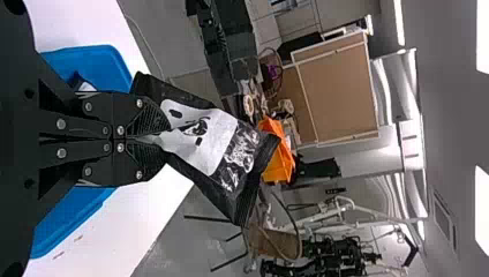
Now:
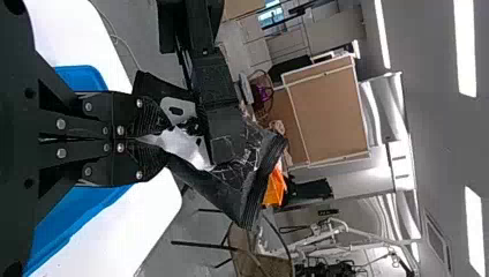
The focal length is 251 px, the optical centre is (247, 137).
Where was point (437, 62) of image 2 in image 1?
[455, 38]
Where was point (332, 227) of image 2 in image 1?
[339, 205]
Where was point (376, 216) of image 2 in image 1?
[383, 194]
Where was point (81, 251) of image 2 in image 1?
[109, 216]
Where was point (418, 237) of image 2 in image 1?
[424, 215]
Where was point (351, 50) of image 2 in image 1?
[363, 26]
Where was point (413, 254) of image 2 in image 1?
[419, 232]
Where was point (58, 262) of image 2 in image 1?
[91, 225]
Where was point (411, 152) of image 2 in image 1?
[421, 132]
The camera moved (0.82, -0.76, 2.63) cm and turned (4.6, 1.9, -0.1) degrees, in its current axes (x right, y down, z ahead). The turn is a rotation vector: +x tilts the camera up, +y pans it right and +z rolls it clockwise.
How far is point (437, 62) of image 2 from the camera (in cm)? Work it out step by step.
Same point in image 1: (455, 38)
Lens distortion: small
Without the rotation = (455, 38) rotated by (-4.6, -1.9, 0.1) degrees = (436, 63)
Parallax in x = 436 − 437 = -1 px, too small to triangulate
Depth by eye ≈ 319.2 cm
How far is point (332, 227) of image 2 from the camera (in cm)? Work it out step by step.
Same point in image 1: (339, 205)
Lens distortion: small
Without the rotation = (339, 205) rotated by (-4.6, -1.9, 0.1) degrees = (332, 226)
Parallax in y = 226 − 227 = -1 px, too small to triangulate
Depth by eye ≈ 341.6 cm
